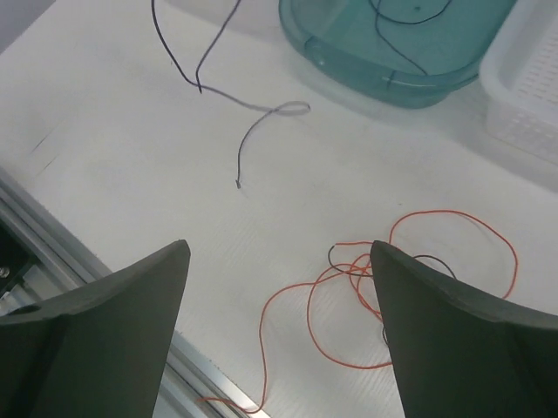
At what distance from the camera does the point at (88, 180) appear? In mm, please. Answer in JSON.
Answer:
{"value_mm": 455}
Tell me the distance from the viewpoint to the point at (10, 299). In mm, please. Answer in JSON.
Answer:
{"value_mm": 416}
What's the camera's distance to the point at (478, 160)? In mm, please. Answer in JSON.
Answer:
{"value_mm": 379}
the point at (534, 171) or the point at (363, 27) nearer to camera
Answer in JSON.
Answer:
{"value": "point at (534, 171)"}
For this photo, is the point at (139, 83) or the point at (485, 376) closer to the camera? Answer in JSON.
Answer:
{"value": "point at (485, 376)"}
